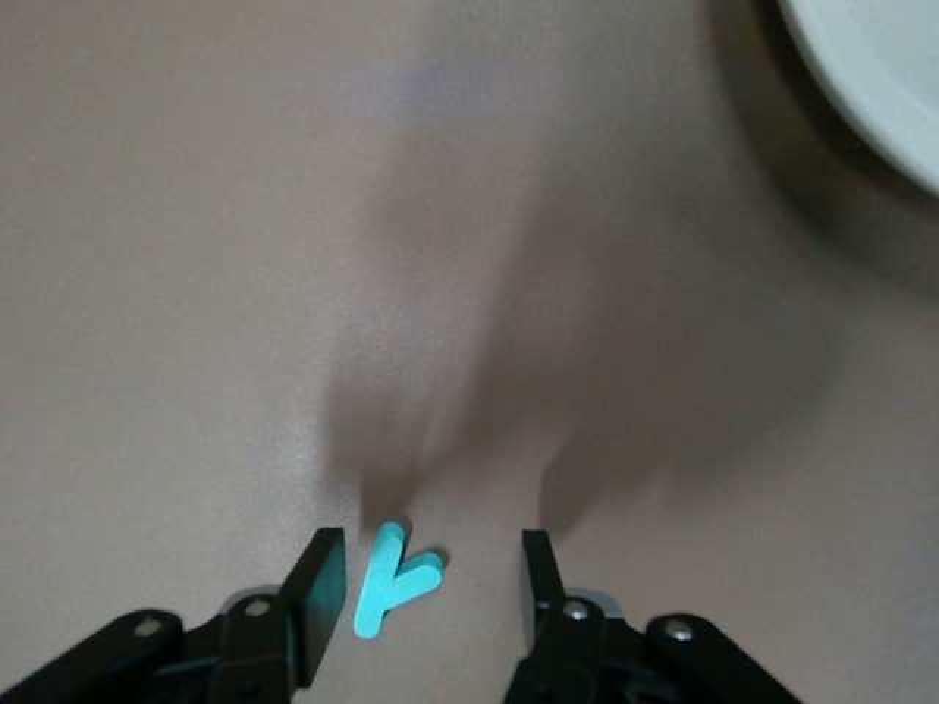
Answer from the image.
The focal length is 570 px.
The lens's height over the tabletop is 0.168 m.
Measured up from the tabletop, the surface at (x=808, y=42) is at 0.027 m.
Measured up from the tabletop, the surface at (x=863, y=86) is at 0.023 m.
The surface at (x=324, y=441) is 0.000 m above the tabletop.
